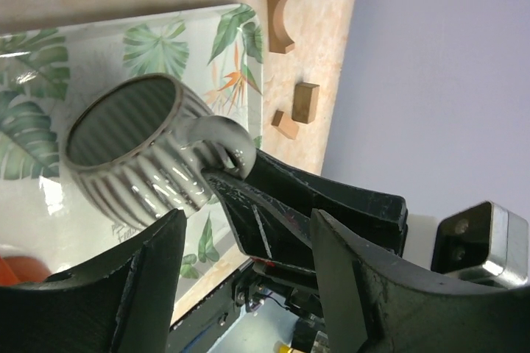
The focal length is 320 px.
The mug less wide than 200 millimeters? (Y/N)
Y
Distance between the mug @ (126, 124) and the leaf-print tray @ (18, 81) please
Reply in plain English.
Close to 65 millimeters.
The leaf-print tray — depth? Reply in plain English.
189 millimeters or so.
